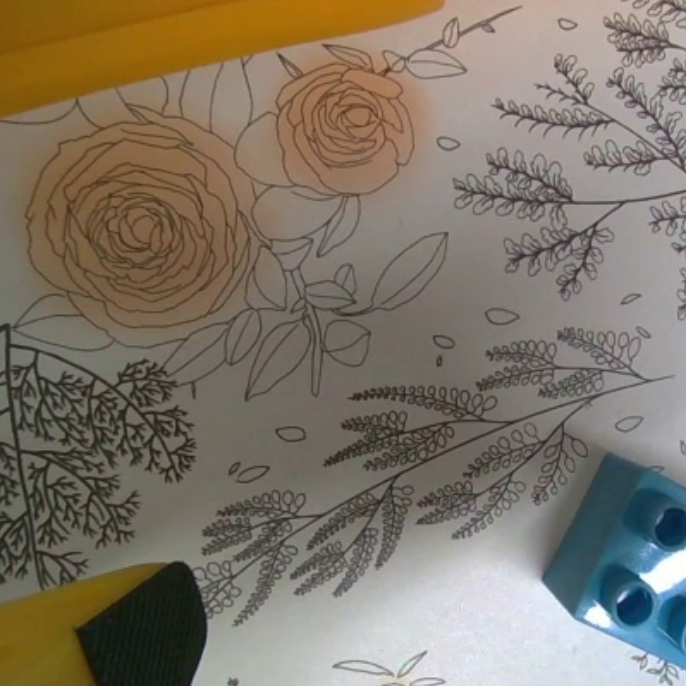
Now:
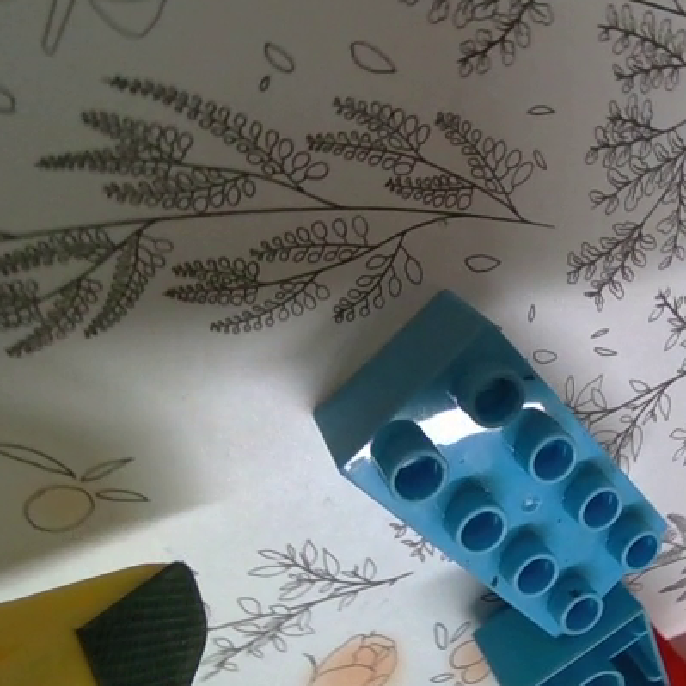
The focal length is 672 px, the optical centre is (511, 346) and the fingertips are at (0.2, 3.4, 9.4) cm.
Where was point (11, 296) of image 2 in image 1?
[328, 555]
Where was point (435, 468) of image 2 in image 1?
[645, 595]
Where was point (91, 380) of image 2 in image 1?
[387, 600]
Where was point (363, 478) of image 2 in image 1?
[593, 619]
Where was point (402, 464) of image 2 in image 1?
[618, 599]
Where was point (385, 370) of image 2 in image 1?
[583, 529]
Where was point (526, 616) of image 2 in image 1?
out of view
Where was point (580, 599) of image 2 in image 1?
out of view
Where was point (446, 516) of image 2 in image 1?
[669, 634]
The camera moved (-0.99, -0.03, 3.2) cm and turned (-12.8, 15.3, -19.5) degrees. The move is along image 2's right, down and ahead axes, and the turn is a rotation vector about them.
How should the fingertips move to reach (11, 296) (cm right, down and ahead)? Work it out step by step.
Match in image 1: (328, 555)
Lens distortion: small
Without the rotation = (328, 555) rotated by (12.8, -15.3, 19.5) degrees = (86, 306)
Disparity in x = 86 − 11 = 75 px
Pixels from centre = 86 − 511 = -425 px
Depth = (focal length × move right − pixels from centre × move ahead) ÷ disparity = (672 × (-0.99) − (-425) × 3.2) ÷ 75 = (-665.28 − (-1360)) ÷ 75 = 694.72 ÷ 75 = 9.3 cm
Right of the camera = (x − centre x) × depth ÷ focal length = (11 − 511) × 9.3 ÷ 672 = -6.9 cm
Down from the camera = (y − centre y) × depth ÷ focal length = (296 − 346) × 9.3 ÷ 672 = -0.7 cm
Offset = (right, down, depth) − fingertips = (-6.9, -0.7, 9.3) − (0.2, 3.4, 9.4) = (-7.1, -4.1, -0.1) cm
Between the fingers? no
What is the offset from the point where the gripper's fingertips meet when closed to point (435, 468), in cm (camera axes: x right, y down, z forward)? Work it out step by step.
Match in image 1: (645, 595)
Lens distortion: small, but the parallax is too slight for a reliable depth
Estimated depth ≈ 10.1 cm
Right of the camera = (x − centre x) × depth ÷ focal length = (435 − 511) × 10.1 ÷ 672 = -1.1 cm
Down from the camera = (y − centre y) × depth ÷ focal length = (468 − 346) × 10.1 ÷ 672 = 1.8 cm
Offset = (right, down, depth) − fingertips = (-1.1, 1.8, 10.1) − (0.2, 3.4, 9.4) = (-1.3, -1.6, 0.7) cm
Between the fingers? maybe
